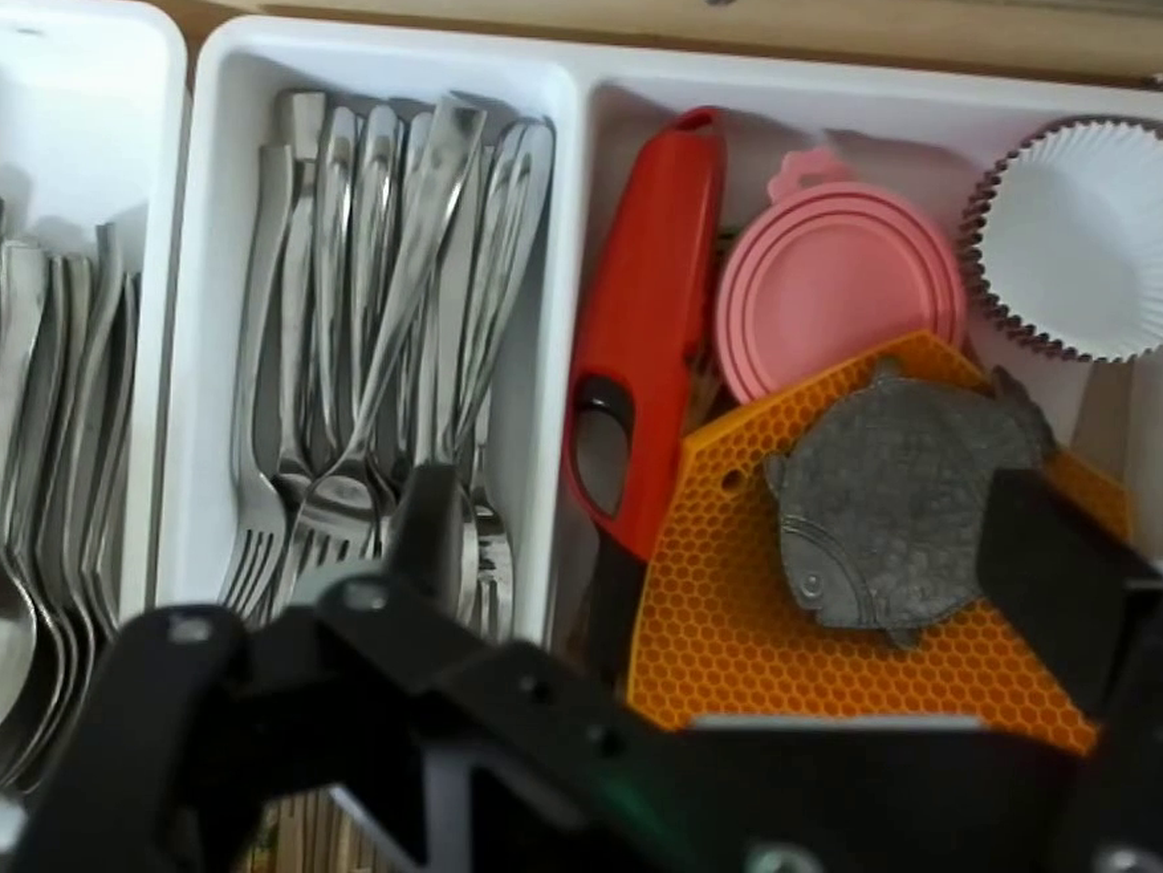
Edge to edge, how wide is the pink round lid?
About 3.2 in

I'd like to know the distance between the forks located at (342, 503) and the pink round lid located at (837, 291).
About 7.3 in

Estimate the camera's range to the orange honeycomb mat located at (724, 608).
About 12.8 in

